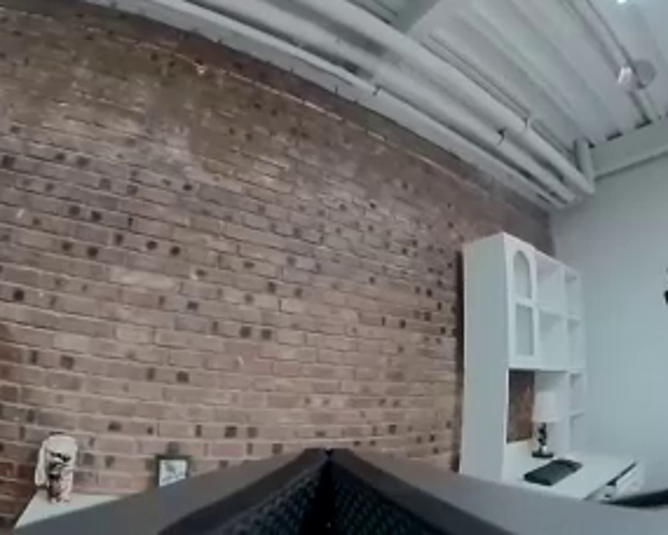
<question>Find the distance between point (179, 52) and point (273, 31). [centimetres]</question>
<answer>Around 38 centimetres</answer>
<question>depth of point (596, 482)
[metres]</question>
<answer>Around 1.20 metres</answer>
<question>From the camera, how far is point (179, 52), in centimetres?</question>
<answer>Around 123 centimetres</answer>
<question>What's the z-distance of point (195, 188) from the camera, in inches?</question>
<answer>Around 46 inches</answer>
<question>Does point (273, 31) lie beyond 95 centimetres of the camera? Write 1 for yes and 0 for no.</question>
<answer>1</answer>
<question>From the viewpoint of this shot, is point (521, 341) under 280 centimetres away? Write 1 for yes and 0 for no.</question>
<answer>1</answer>
